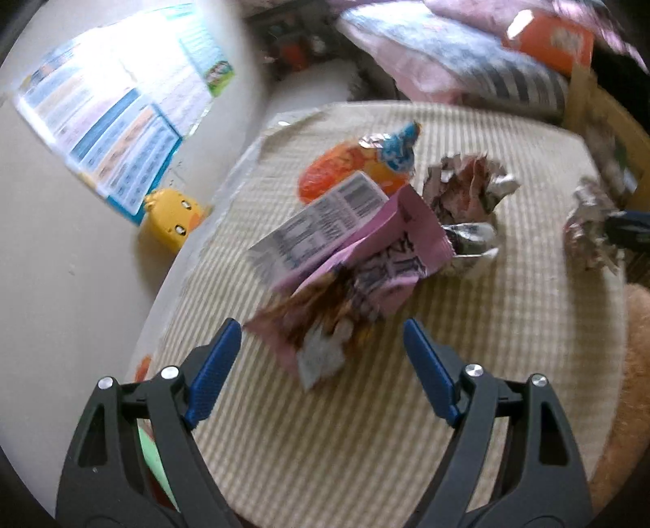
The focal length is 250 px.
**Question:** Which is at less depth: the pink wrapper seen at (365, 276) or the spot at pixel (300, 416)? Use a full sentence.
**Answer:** From the camera's viewpoint, the closer of the pink wrapper seen at (365, 276) and the spot at pixel (300, 416) is the pink wrapper seen at (365, 276).

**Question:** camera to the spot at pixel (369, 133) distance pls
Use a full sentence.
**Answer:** From the lens, the spot at pixel (369, 133) is about 12.1 inches away.

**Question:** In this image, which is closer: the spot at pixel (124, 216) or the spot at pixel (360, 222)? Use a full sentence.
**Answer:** In this photo, of the spot at pixel (124, 216) and the spot at pixel (360, 222), the one closer to the camera is the spot at pixel (360, 222).

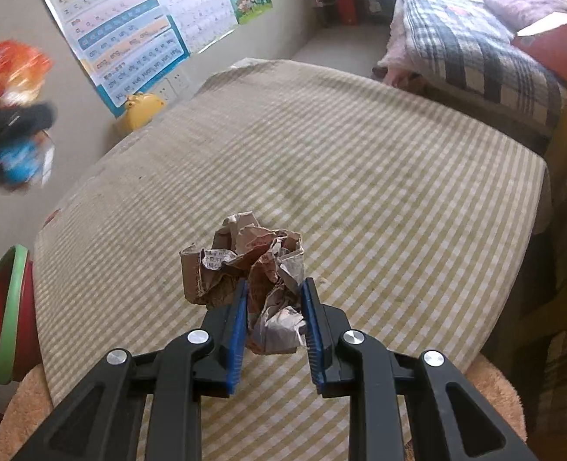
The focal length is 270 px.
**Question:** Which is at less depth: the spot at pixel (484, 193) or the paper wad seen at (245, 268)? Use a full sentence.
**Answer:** From the camera's viewpoint, the closer of the spot at pixel (484, 193) and the paper wad seen at (245, 268) is the paper wad seen at (245, 268).

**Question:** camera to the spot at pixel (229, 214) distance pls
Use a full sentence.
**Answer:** From the lens, the spot at pixel (229, 214) is about 9.2 inches away.

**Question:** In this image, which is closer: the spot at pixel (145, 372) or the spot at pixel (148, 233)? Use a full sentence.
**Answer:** In this photo, of the spot at pixel (145, 372) and the spot at pixel (148, 233), the one closer to the camera is the spot at pixel (145, 372).

